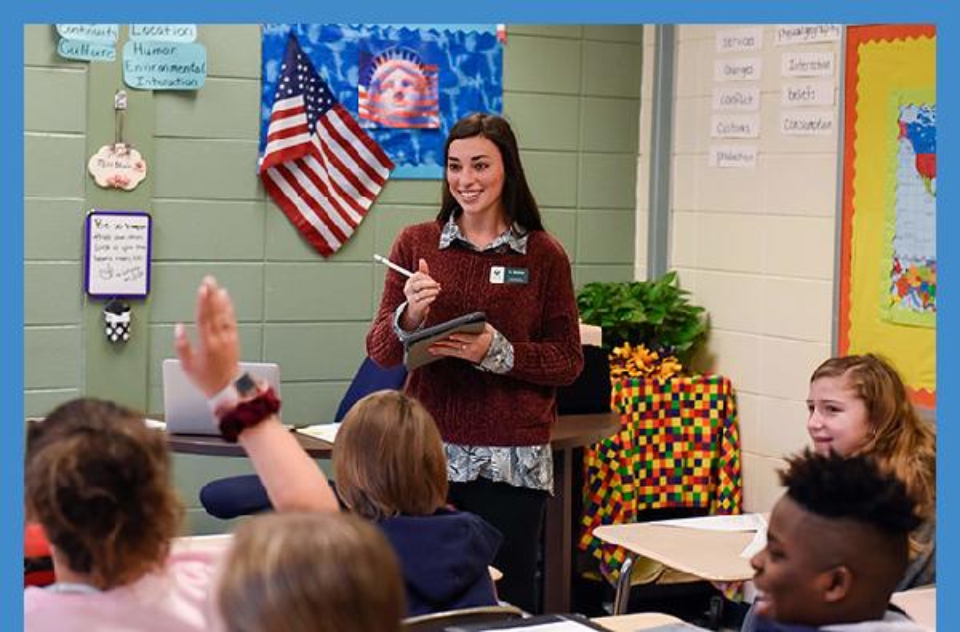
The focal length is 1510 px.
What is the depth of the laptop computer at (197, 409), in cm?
443.4
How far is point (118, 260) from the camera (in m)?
5.203
